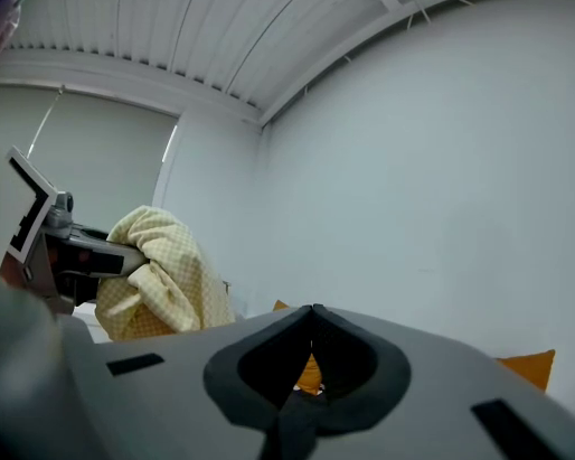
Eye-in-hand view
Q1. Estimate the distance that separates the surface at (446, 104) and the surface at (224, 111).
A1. about 1.99 meters

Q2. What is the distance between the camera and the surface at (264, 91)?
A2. about 1.52 meters

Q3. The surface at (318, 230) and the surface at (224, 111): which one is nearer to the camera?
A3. the surface at (318, 230)

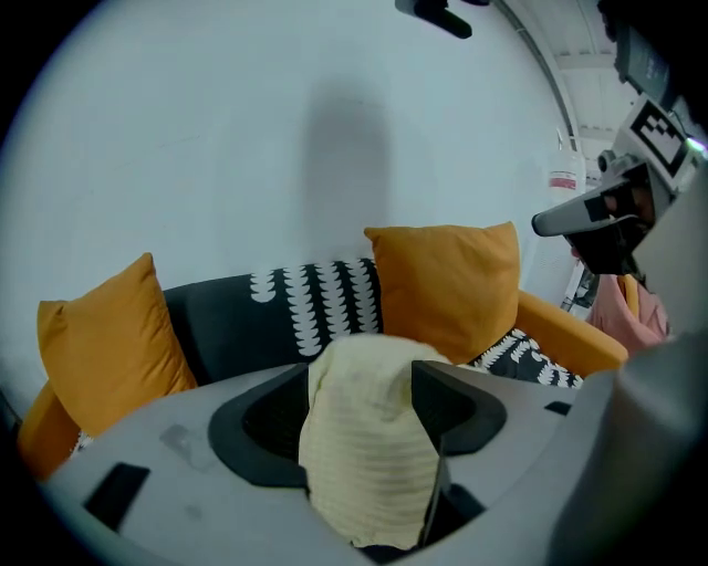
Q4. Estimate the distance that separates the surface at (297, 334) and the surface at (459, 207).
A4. about 0.55 meters

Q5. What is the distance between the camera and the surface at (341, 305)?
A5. about 0.31 meters

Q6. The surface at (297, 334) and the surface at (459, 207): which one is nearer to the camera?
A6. the surface at (297, 334)

